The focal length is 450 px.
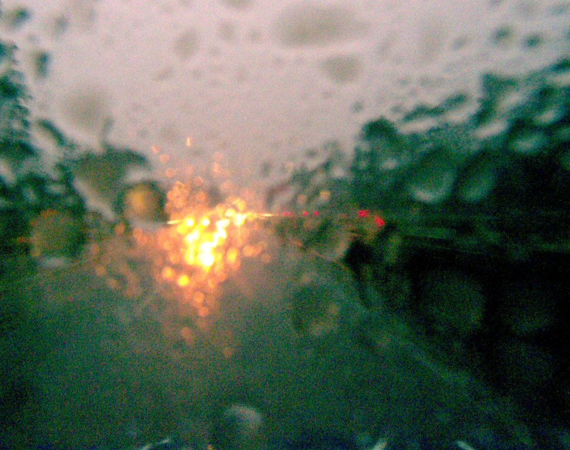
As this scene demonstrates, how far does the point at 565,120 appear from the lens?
44.5m

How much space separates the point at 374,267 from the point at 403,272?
0.71 metres

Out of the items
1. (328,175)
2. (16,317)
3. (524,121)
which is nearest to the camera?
(328,175)

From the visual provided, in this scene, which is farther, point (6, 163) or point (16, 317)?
point (6, 163)

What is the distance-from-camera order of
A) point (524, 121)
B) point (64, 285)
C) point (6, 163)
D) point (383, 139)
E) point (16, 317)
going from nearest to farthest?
1. point (16, 317)
2. point (64, 285)
3. point (524, 121)
4. point (6, 163)
5. point (383, 139)

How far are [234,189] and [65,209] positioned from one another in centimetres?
4736

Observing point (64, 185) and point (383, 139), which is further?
point (383, 139)

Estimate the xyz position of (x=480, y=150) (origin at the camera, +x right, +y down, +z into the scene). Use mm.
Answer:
(28180, -10947, 68941)

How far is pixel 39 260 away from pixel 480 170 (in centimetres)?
6102

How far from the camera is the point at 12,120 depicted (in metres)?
46.6

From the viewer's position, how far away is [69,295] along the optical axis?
8993mm

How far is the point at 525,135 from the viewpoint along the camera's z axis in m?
44.3

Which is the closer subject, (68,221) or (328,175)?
(328,175)

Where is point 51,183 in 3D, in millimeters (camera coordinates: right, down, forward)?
(-24369, -4272, 43620)

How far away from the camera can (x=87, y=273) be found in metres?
12.6

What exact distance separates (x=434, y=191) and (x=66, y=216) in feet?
193

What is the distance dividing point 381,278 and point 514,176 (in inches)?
1871

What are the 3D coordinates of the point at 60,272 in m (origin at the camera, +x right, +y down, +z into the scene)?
(-6.98, 1.46, 13.12)

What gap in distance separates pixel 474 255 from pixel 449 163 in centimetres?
6430

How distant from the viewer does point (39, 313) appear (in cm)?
729

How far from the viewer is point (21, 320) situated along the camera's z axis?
6850 mm

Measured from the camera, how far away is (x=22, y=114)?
50.1 meters

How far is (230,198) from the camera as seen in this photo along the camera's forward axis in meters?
3.72
